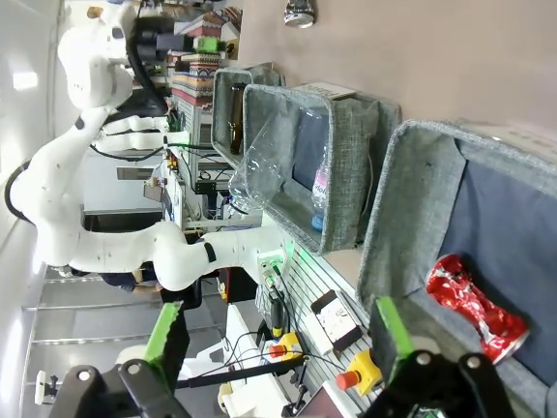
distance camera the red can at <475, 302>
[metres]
Seen from the camera, the red can at <475, 302> lies at a depth of 0.29 m.
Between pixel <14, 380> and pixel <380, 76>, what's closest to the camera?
Of pixel <14, 380> and pixel <380, 76>, the lower depth value goes to pixel <380, 76>.
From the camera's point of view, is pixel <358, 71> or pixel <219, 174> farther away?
Of the two, pixel <219, 174> and pixel <358, 71>, the farther is pixel <219, 174>.
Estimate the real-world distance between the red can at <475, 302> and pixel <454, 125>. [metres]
Between the red can at <475, 302> and pixel <454, 125>, the distance is 0.17 m.
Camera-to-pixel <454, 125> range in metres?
Pixel <454, 125> sits 0.28 m from the camera.
